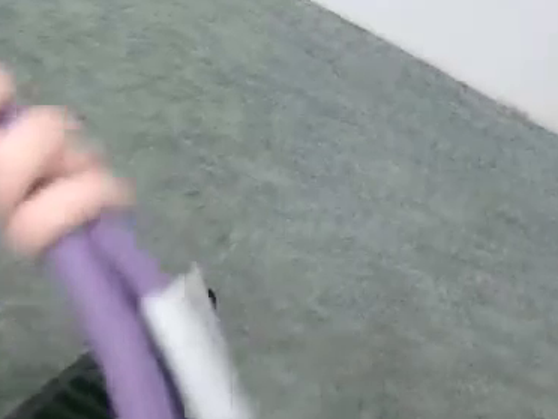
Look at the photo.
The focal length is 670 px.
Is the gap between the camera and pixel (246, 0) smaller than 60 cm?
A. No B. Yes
B
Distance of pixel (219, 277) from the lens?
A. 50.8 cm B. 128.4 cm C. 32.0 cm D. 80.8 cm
C
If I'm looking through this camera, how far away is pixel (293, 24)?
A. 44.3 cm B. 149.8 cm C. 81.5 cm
A
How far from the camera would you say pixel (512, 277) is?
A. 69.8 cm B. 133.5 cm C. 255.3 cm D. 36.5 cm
D
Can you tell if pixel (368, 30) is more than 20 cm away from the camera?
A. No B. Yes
B
